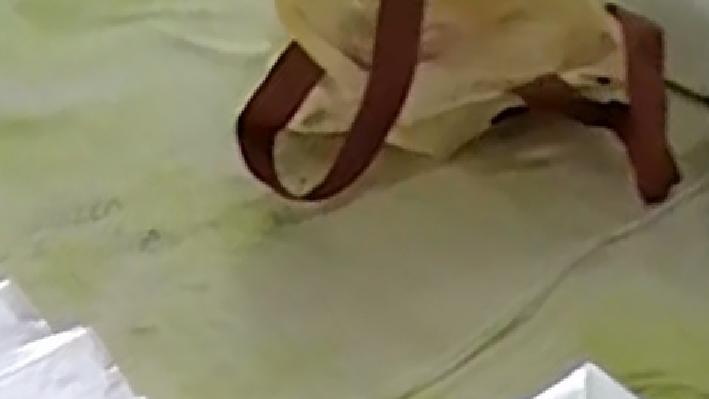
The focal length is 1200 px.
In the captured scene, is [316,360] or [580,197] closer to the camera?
[316,360]

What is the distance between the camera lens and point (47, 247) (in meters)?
0.654

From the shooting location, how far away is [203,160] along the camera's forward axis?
2.384 ft

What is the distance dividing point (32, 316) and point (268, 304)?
0.111 meters

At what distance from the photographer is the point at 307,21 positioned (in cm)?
71.7

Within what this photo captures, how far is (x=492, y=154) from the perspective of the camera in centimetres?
71.4

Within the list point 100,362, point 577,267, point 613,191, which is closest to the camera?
point 100,362

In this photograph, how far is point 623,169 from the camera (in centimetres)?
69.5

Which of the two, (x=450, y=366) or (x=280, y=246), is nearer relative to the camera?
(x=450, y=366)

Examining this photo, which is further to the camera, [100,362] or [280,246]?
[280,246]

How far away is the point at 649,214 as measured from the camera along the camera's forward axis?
0.655 metres

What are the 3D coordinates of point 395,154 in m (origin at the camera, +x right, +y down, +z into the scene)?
(0.022, -0.025, 0.658)

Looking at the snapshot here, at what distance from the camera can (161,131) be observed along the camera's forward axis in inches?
28.67

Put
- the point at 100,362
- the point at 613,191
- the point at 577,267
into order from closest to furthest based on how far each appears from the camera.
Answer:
the point at 100,362 → the point at 577,267 → the point at 613,191

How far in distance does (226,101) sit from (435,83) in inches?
5.67

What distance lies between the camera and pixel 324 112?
72.3cm

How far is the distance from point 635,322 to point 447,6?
0.202 meters

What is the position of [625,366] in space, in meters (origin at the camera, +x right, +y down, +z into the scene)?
(0.128, 0.079, 0.559)

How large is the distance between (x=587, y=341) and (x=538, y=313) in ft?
0.091

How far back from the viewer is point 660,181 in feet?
2.188

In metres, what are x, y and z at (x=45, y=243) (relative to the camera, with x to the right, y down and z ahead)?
(-0.168, 0.024, 0.658)

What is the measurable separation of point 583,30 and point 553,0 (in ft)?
0.108

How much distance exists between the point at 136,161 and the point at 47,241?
0.257ft
